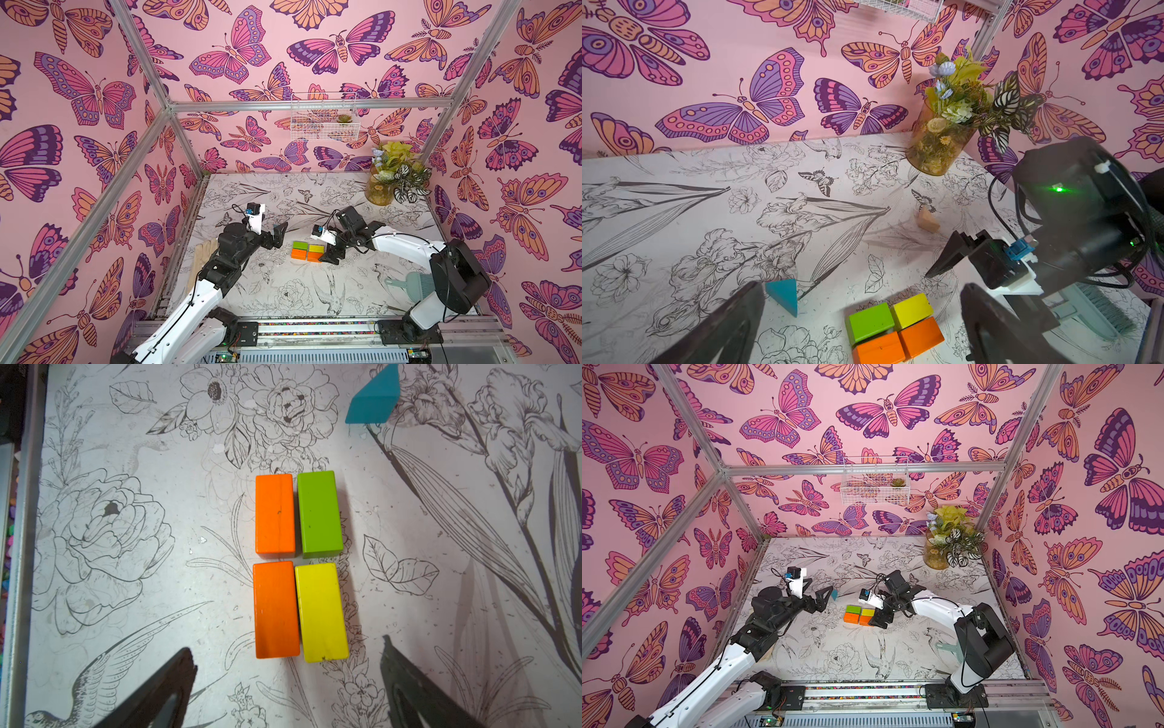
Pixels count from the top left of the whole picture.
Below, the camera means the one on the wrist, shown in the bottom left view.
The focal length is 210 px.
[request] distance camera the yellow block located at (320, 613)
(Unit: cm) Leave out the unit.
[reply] 14.1
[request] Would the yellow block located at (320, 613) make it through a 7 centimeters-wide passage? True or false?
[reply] true
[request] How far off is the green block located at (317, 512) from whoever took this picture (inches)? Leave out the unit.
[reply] 6.1
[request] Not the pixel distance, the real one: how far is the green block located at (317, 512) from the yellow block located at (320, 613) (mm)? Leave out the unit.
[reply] 68
